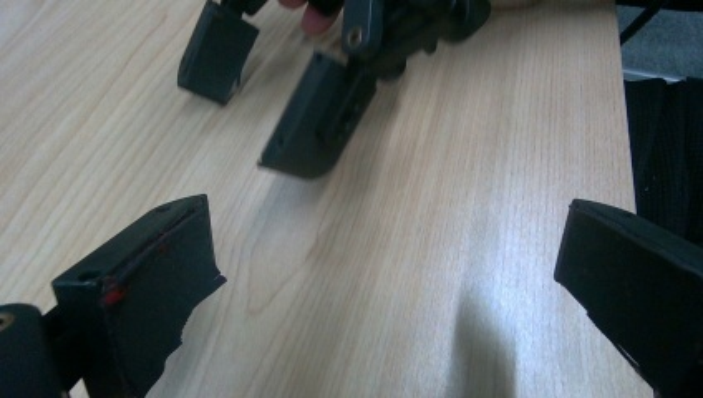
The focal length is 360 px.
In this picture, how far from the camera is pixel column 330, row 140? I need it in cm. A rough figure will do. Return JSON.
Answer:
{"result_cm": 11}
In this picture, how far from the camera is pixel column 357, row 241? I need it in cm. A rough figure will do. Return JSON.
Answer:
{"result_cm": 14}
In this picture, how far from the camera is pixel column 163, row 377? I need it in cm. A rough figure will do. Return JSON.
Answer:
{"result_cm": 11}
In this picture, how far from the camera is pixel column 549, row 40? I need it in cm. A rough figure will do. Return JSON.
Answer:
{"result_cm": 19}
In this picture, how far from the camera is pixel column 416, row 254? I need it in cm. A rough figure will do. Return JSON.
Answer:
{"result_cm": 13}
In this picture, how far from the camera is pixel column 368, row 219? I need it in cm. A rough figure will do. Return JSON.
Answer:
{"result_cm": 14}
